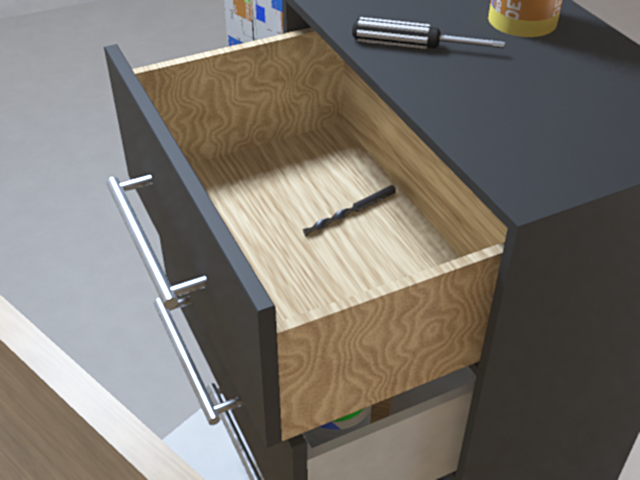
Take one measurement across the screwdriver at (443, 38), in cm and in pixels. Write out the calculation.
True span ≈ 12.5 cm
Endpoints: (352, 28), (504, 45)
Apparent span = sqrt((504 - 352)^2 + (45 - 28)^2) = 153 px
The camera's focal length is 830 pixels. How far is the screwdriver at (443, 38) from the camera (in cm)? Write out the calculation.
Distance from the camera = focal length * true span / apparent span = 830 * 12.5 / 153 = 67.8 cm
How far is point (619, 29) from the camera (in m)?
3.374
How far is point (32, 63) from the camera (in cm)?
316.0
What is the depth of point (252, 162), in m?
0.826
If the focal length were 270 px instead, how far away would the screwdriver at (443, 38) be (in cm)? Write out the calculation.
Distance from the camera = focal length * true span / apparent span = 270 * 12.5 / 153 = 22.1 cm
